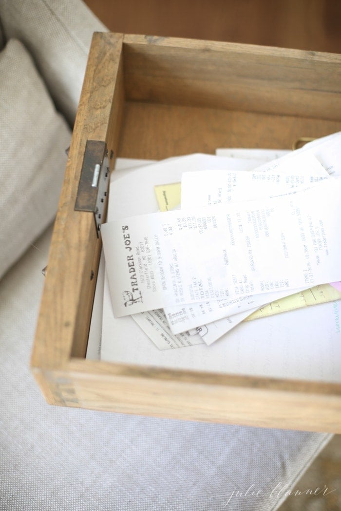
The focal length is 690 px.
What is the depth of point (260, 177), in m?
0.620
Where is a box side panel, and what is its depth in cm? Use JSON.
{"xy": [80, 225], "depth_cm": 54.8}
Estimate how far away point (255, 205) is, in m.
0.606
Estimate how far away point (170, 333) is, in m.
0.586
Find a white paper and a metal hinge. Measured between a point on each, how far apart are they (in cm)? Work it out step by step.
White paper: pixel (150, 204), depth ≈ 64.4 cm
Metal hinge: pixel (94, 181), depth ≈ 56.9 cm
Difference across the image ≈ 4.6 cm
Depth difference = 64.4 − 56.9 = 7.5 cm
Straight-line distance = √(difference across the image² + depth difference²) = √(4.6² + 7.5²) = 8.8 cm
